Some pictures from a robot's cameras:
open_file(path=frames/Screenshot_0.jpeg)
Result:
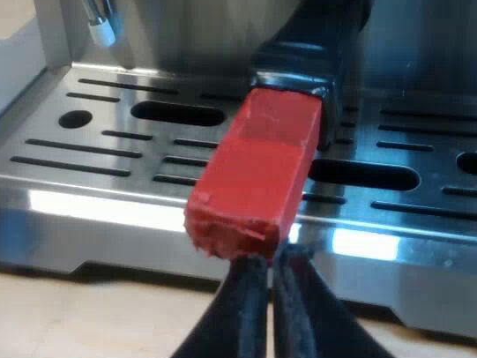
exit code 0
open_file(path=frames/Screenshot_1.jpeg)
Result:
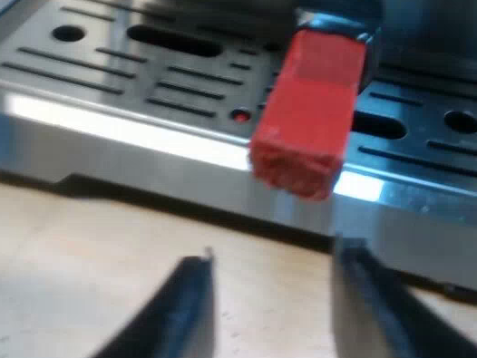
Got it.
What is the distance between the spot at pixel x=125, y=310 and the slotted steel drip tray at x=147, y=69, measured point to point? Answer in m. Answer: 0.130
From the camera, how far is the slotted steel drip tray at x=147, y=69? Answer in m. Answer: 0.309
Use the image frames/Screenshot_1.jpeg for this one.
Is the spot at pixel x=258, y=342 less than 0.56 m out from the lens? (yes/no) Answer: yes
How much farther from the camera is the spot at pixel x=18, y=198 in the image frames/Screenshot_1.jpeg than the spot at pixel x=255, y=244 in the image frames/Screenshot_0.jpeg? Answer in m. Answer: 0.190
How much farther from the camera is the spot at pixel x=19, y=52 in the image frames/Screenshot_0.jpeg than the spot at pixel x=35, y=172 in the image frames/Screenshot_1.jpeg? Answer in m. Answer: 0.096
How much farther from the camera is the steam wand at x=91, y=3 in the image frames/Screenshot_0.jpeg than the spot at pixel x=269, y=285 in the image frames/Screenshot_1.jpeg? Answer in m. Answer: 0.047
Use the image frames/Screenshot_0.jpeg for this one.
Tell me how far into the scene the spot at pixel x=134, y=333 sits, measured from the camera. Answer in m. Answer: 0.277
